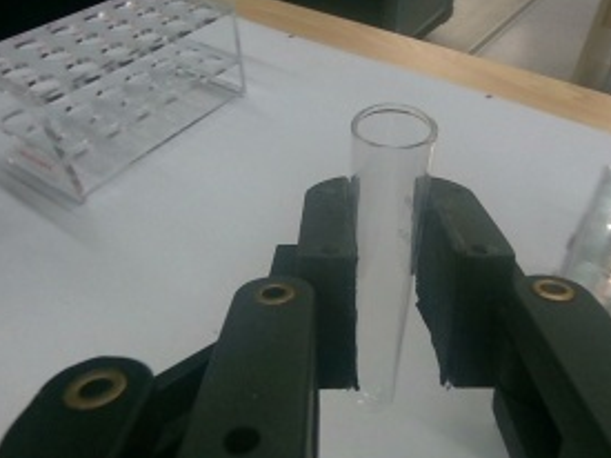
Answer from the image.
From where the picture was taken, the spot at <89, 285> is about 262 mm away.
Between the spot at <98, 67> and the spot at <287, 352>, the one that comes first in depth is the spot at <287, 352>.
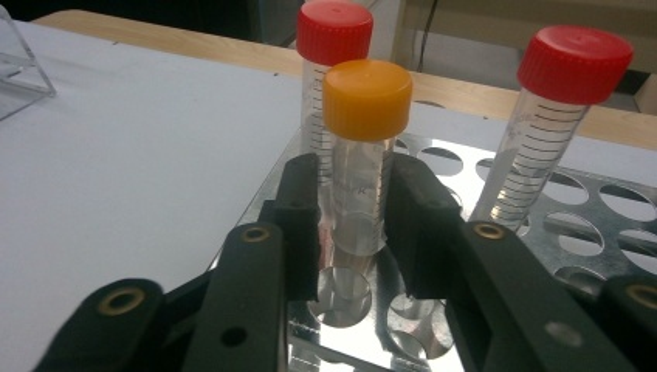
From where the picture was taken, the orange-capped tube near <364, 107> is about 70 mm away.
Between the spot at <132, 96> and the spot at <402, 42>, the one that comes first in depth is the spot at <132, 96>.
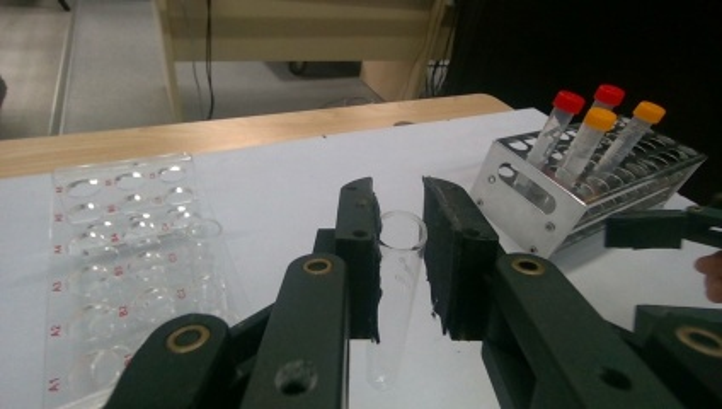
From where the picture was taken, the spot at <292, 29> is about 1470 mm away.
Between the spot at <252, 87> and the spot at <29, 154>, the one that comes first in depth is the spot at <29, 154>.
